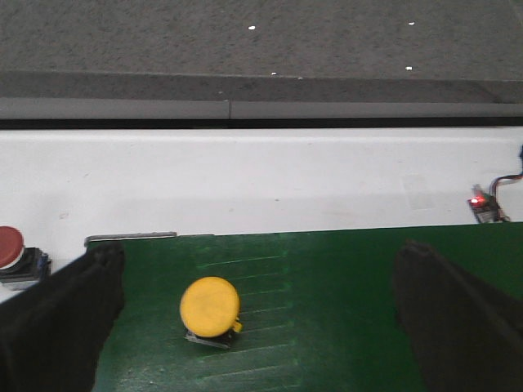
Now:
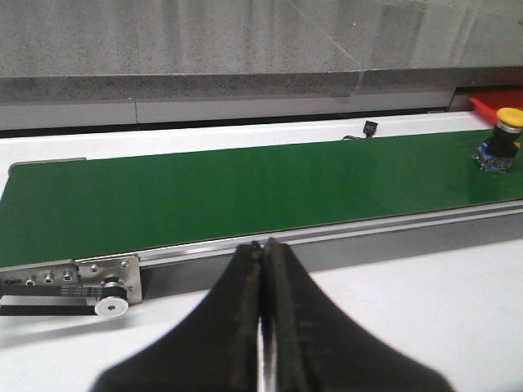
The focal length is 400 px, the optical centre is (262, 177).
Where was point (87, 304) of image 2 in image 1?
out of view
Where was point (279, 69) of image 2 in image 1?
[431, 72]
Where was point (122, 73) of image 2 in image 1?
[219, 73]
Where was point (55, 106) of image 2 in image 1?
[134, 101]
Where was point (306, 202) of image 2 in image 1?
hidden
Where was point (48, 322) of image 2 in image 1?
out of view
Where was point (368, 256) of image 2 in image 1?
out of view
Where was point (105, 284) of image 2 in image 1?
out of view
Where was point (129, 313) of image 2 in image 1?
out of view
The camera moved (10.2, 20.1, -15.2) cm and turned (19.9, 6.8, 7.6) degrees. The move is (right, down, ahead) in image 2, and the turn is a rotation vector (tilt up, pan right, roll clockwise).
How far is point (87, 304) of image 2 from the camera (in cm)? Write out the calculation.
In image 1: out of view, so can't triangulate
Depth by eye: about 35.4 cm
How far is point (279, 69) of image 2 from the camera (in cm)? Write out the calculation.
In image 1: (431, 72)
Lens distortion: small
With the camera's turn undone = (431, 72) rotated by (-19.9, -6.8, -7.6) degrees = (367, 198)
Disparity in y = 198 - 69 = 129 px
Pixels from centre = 198 - 177 = 21 px
Depth = (focal length * move down - pixels from centre * move ahead) / disparity = (400 * 20.1 - 21 * (-15.2)) / 129 = (8040 - (-319.2)) / 129 = 8359.2 / 129 = 64.8 cm
